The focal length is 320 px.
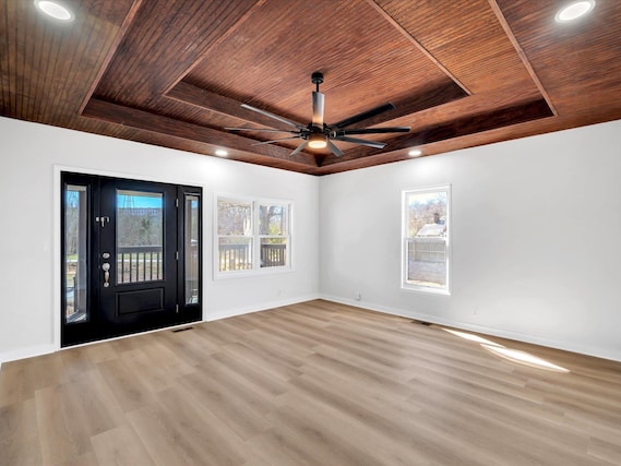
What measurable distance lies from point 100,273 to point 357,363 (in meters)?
3.51

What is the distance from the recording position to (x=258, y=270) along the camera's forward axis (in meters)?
5.94

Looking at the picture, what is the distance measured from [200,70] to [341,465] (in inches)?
137

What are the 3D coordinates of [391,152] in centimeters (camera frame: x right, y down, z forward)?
(129, -128, 501)

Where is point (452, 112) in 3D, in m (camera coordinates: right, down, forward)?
(1.77, -1.49, 3.91)

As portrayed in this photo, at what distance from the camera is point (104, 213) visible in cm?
427

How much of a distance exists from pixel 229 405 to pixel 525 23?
3509 millimetres

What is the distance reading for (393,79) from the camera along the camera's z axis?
127 inches

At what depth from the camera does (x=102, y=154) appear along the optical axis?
424 centimetres

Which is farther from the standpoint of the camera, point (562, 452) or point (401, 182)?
point (401, 182)

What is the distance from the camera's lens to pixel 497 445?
6.97 ft

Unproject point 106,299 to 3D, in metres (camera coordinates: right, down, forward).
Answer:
(-2.73, 0.89, 4.29)

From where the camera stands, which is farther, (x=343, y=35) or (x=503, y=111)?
(x=503, y=111)

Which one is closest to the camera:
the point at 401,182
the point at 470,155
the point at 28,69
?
the point at 28,69

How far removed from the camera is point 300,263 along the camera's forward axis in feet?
21.9

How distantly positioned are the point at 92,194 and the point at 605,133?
6.32m

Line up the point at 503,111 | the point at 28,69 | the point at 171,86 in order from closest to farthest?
the point at 28,69 → the point at 171,86 → the point at 503,111

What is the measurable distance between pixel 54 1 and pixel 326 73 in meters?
2.08

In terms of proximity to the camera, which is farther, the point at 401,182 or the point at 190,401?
the point at 401,182

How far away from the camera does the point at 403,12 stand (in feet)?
6.74

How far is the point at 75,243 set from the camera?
13.5ft

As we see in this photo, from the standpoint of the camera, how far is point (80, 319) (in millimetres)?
4109

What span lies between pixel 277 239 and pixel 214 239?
57.0 inches
